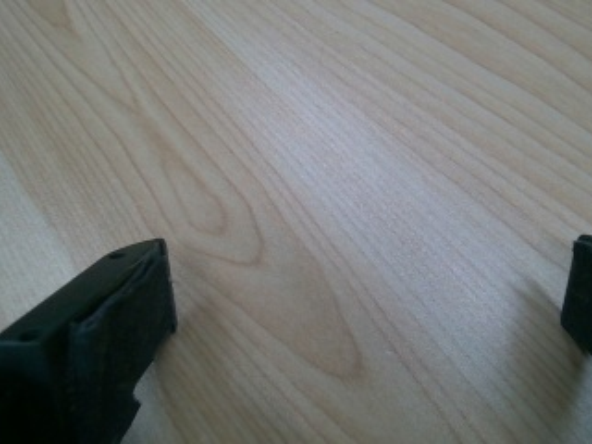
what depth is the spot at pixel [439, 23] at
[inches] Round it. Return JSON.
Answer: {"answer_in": 6}
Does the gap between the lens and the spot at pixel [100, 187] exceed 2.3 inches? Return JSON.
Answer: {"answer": true}
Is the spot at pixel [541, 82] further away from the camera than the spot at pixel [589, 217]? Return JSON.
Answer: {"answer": true}
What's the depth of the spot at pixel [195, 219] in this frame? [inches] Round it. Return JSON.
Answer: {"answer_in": 4}
